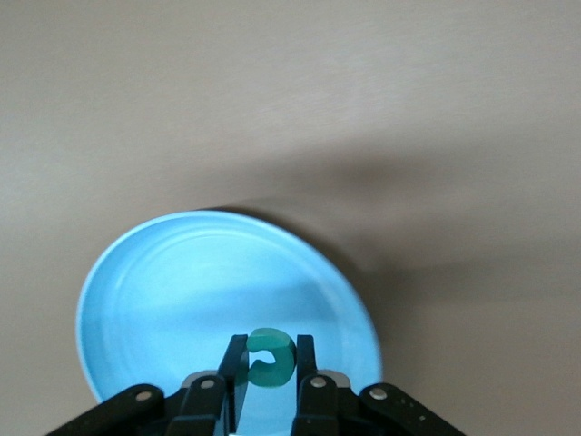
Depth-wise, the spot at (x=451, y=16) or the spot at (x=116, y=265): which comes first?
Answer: The spot at (x=451, y=16)
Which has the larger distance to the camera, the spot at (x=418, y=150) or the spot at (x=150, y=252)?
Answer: The spot at (x=150, y=252)
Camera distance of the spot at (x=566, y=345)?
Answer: 20.3 centimeters
